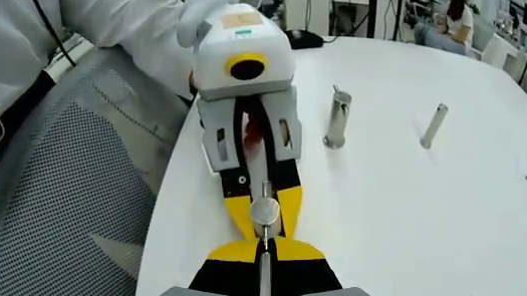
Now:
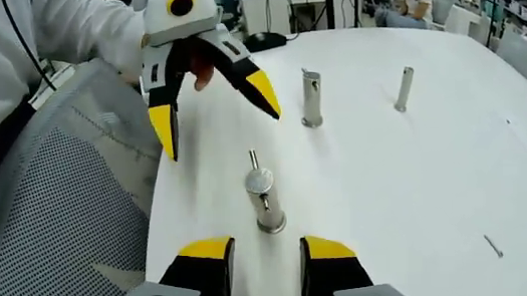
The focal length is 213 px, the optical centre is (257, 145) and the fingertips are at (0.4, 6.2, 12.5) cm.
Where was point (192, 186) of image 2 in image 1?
[202, 181]
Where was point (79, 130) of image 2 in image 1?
[96, 105]
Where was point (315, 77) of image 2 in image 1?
[346, 100]
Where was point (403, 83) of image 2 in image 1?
[433, 119]
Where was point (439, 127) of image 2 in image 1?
[458, 174]
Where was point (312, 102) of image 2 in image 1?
[337, 123]
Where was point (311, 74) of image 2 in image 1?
[342, 95]
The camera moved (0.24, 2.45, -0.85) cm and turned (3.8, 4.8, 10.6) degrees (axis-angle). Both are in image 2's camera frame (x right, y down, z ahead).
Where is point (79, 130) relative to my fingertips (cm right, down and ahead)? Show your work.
Match in image 1: (96, 105)
Lens distortion: too large to triangulate
Depth ≈ 19.2 cm
Right of the camera ≈ -21.8 cm
Down from the camera ≈ -1.8 cm
From the fingertips = (right, down, depth) − fingertips = (-21.8, -1.8, 19.2) − (0.4, 6.2, 12.5) = (-22.2, -8.0, 6.7) cm
Between the fingers? no
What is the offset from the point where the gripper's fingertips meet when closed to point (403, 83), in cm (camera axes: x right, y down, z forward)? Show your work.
Match in image 1: (433, 119)
Lens distortion: significant, but it mostly cancels in the depth
Without the rotation = (433, 119) rotated by (-3.8, -4.8, -10.6) degrees = (398, 106)
Disparity in y = 106 − 83 = 23 px
Pixels from centre = 106 − 145 = -39 px
Depth = (focal length × move down − pixels from centre × move ahead) / disparity = (213 × 2.45 − (-39) × (-0.85)) / 23 = (521.85 − 33.15) / 23 = 488.7 / 23 = 21.2 cm
Right of the camera ≈ 18.0 cm
Down from the camera ≈ -7.7 cm
From the fingertips = (right, down, depth) − fingertips = (18.0, -7.7, 21.2) − (0.4, 6.2, 12.5) = (17.6, -13.9, 8.7) cm
Between the fingers? no
